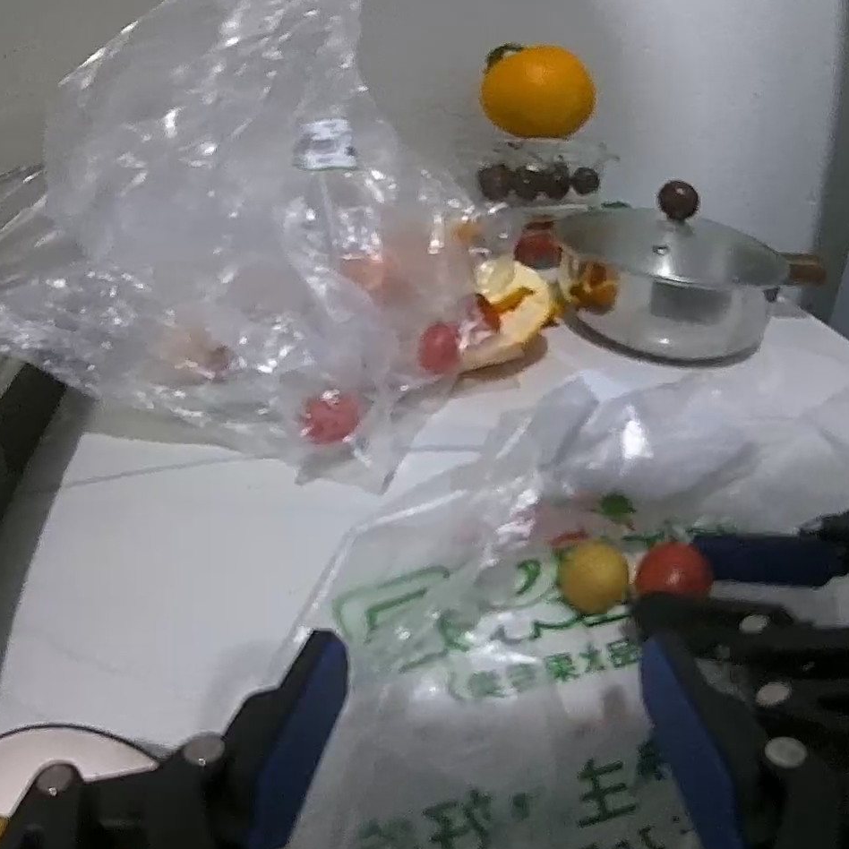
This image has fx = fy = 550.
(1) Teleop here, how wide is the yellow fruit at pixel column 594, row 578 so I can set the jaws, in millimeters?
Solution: 26 mm
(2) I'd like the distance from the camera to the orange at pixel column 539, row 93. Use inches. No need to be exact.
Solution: 14 in
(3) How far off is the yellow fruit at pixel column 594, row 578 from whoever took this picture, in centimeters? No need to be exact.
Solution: 19 cm
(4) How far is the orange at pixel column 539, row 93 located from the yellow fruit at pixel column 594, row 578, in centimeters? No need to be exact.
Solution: 39 cm
